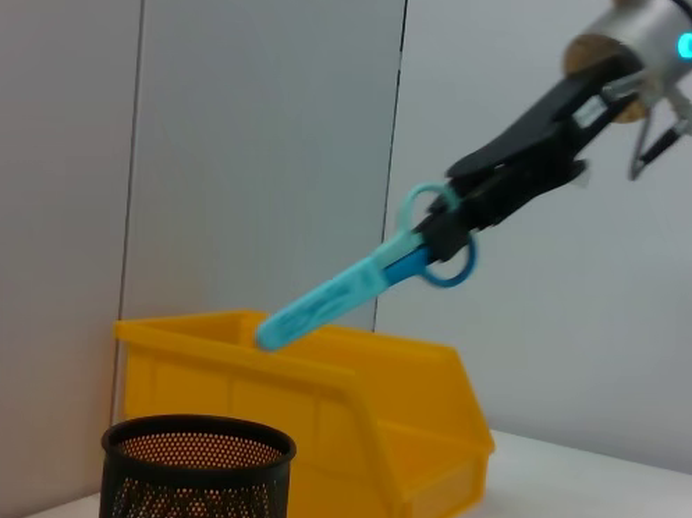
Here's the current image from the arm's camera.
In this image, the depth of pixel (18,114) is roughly 19.3 inches.
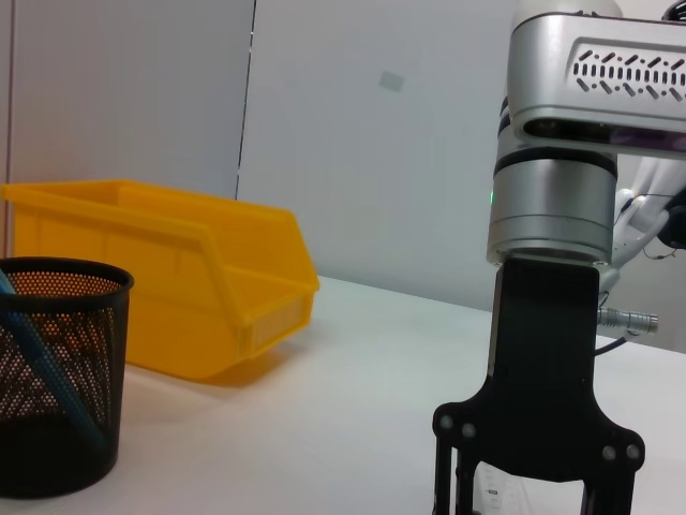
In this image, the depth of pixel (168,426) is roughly 16.4 inches.
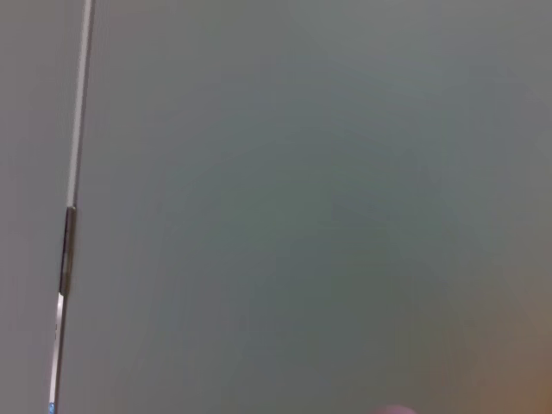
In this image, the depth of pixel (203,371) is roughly 11.7 inches.
